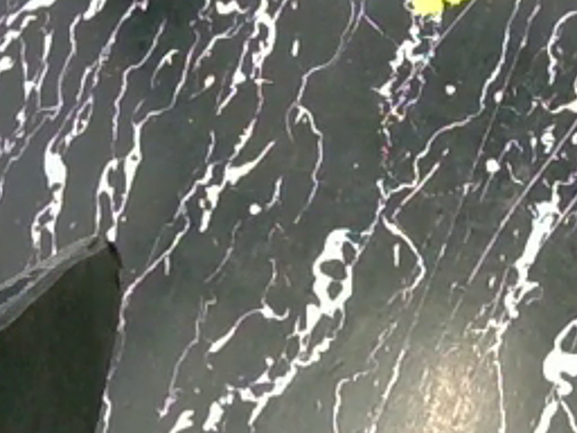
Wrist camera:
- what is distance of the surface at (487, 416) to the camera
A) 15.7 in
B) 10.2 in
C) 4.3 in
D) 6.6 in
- A
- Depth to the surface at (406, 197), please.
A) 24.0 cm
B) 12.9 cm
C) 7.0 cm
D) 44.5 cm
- D
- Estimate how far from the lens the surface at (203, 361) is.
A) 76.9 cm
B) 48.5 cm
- B
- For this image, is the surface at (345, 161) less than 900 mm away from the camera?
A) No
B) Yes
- B
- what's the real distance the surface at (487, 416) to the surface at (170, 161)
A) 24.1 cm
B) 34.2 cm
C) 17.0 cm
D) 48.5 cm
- A
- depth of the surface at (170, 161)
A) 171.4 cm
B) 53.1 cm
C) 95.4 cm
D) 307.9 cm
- B
